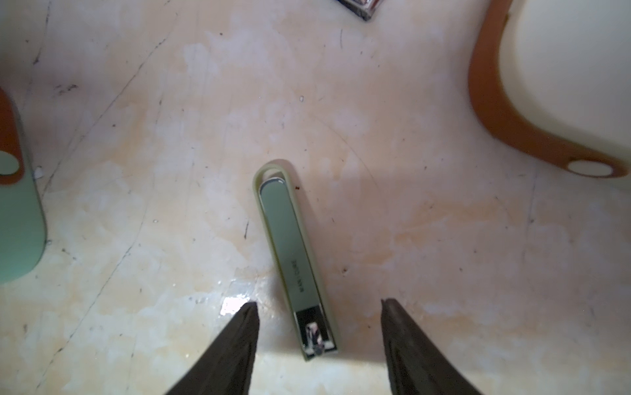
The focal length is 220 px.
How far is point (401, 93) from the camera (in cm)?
10.9
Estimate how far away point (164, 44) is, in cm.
11.9
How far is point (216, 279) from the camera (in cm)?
11.6
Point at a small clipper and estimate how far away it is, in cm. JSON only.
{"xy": [290, 247], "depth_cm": 11.0}
